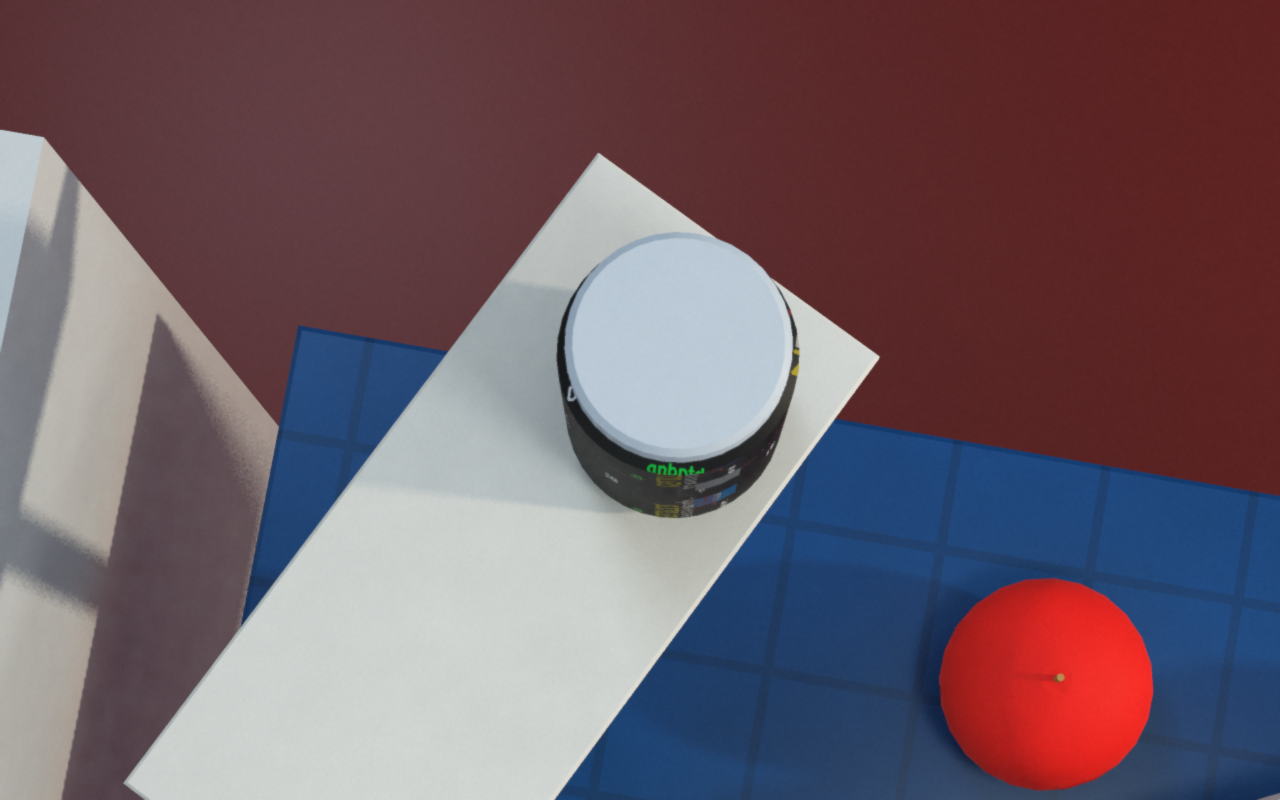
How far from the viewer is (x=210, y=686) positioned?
1.028 metres

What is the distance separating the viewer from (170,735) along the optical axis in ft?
3.367

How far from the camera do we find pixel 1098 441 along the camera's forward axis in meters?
1.960

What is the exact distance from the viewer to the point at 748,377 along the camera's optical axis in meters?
0.902

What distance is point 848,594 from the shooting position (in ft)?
4.201

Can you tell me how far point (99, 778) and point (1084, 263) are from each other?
0.790 meters

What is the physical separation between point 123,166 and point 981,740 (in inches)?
35.52

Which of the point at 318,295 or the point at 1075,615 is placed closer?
the point at 1075,615

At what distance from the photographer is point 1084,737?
1.210 metres

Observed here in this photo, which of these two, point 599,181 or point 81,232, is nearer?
point 599,181

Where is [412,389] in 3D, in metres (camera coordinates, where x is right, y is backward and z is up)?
(-0.084, -1.291, 0.004)

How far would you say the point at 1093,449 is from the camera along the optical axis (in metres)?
1.959

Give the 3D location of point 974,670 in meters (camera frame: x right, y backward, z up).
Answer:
(0.117, -1.217, -0.094)

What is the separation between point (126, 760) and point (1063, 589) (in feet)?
1.394

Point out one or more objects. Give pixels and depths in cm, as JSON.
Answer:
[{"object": "jar", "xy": [676, 373], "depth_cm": 90.2}]

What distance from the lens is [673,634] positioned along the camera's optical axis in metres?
1.031

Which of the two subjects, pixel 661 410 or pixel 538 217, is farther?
pixel 538 217

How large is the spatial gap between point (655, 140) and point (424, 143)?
0.431ft
